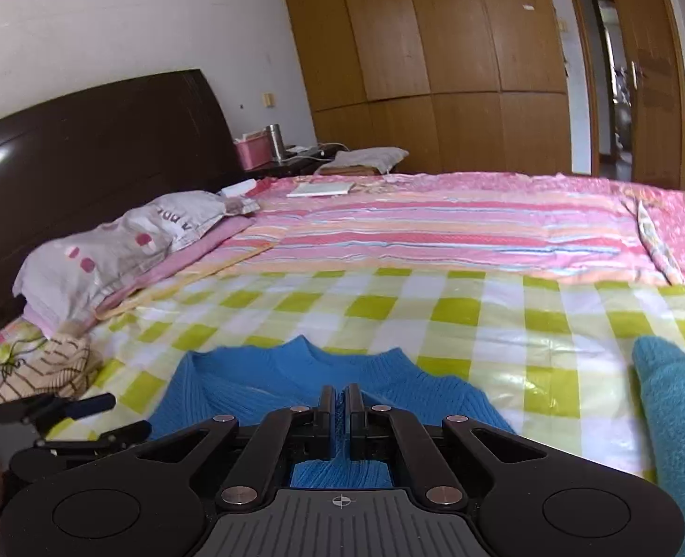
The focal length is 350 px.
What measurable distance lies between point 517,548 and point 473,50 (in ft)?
7.427

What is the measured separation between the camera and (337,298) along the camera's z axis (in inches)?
19.56

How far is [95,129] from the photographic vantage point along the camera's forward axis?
90.8cm

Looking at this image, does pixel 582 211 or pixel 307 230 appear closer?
pixel 582 211

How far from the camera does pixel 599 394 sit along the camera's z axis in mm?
248

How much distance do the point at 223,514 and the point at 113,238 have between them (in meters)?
0.852

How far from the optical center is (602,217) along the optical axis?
61.0 cm

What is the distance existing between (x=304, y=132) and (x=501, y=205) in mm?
1847

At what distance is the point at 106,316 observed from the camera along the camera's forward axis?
23.17 inches

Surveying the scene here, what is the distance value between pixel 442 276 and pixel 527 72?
6.181ft

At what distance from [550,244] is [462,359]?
14.11 inches

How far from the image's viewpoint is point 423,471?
6.1 cm

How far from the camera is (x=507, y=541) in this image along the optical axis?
0.128ft

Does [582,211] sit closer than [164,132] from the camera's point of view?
Yes

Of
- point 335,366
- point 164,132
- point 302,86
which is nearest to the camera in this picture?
point 335,366

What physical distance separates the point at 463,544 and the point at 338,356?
1.092 ft

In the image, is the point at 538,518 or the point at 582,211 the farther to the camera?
the point at 582,211

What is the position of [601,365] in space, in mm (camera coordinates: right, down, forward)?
(260, 81, 273)

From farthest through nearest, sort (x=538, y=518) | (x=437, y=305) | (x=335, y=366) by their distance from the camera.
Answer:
(x=437, y=305)
(x=335, y=366)
(x=538, y=518)

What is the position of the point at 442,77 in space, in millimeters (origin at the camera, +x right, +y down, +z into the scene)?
(601, -1230, 1818)

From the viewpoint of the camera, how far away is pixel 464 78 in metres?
1.765

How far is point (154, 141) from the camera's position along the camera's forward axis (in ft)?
3.700

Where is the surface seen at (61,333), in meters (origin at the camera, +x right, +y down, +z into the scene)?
(-0.525, 0.089, 0.493)
